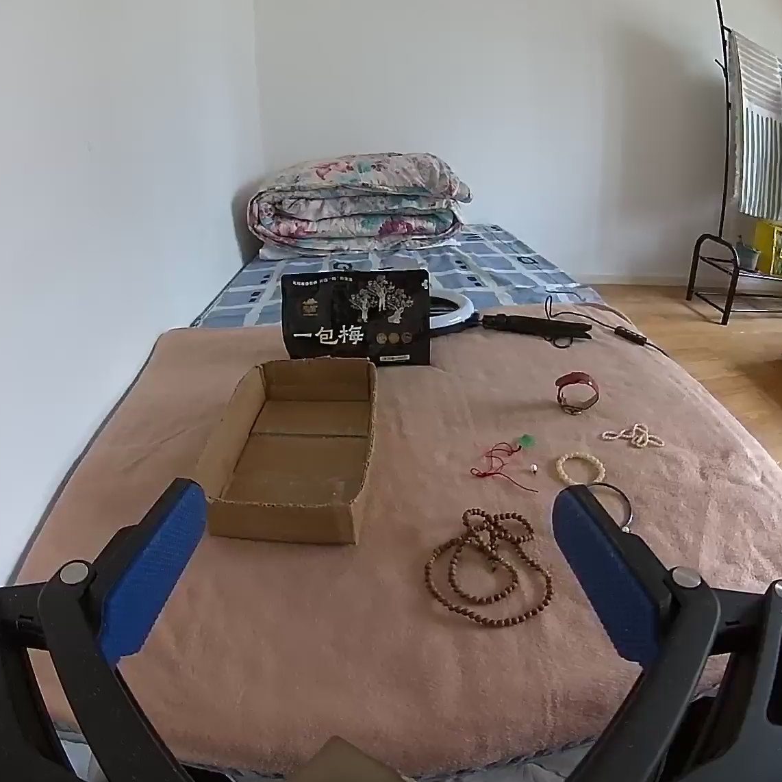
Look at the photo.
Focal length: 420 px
(1) Please report the distance between the lens and the pink blanket located at [272, 651].
A. 11.0 inches B. 5.5 inches
Solution: A.
(2) Tell me if the cardboard box located at [283, 465] is wider than 3 inches.
A. Yes B. No
Solution: A.
(3) How far away does the clothes rack sit from the point where this was shot?
A. 103.4 inches B. 61.9 inches
Solution: B.
(4) Which sits further from the lens, the black snack bag or the cardboard box located at [283, 465]?
A. the black snack bag B. the cardboard box
Solution: A.
